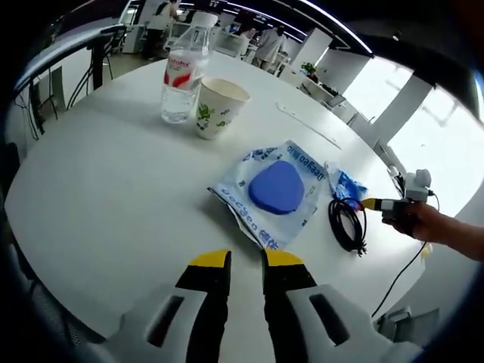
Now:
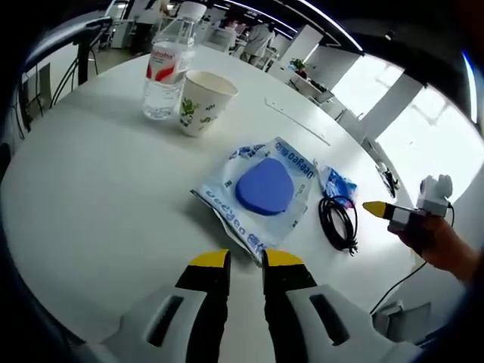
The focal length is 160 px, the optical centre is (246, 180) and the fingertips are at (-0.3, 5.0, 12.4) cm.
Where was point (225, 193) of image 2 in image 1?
[239, 192]
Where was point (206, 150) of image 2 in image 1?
[221, 152]
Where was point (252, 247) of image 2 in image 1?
[263, 242]
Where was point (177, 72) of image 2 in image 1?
[193, 79]
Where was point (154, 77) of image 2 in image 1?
[171, 83]
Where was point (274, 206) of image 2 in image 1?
[285, 205]
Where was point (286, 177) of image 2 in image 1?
[297, 178]
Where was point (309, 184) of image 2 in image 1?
[319, 186]
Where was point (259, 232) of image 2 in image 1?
[270, 229]
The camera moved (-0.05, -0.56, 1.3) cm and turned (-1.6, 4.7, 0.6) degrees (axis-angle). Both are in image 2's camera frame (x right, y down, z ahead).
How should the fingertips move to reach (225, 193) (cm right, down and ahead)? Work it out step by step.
Match in image 1: (239, 192)
Lens distortion: small
Corrected for the turn = (239, 192) rotated by (1.6, -4.7, -0.6) degrees = (226, 188)
Disparity in y = 188 - 193 = -5 px, too small to triangulate
Depth: about 17.8 cm
Right of the camera = (x - centre x) * depth / focal length = (225 - 246) * 17.8 / 160 = -2.3 cm
Down from the camera = (y - centre y) * depth / focal length = (193 - 180) * 17.8 / 160 = 1.4 cm
From the fingertips = (right, down, depth) - fingertips = (-2.3, 1.4, 17.8) - (-0.3, 5.0, 12.4) = (-2.0, -3.6, 5.4) cm
Between the fingers? no
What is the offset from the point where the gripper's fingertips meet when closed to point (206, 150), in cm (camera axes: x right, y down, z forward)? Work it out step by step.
Match in image 1: (221, 152)
Lens distortion: small
Corrected for the turn = (221, 152) rotated by (1.6, -4.7, -0.6) degrees = (207, 147)
Disparity in y = 147 - 150 = -3 px, too small to triangulate
Depth: about 21.3 cm
Right of the camera: about -5.6 cm
Down from the camera: about -4.1 cm
From the fingertips = (right, down, depth) - fingertips = (-5.6, -4.1, 21.3) - (-0.3, 5.0, 12.4) = (-5.3, -9.1, 8.9) cm
Between the fingers? no
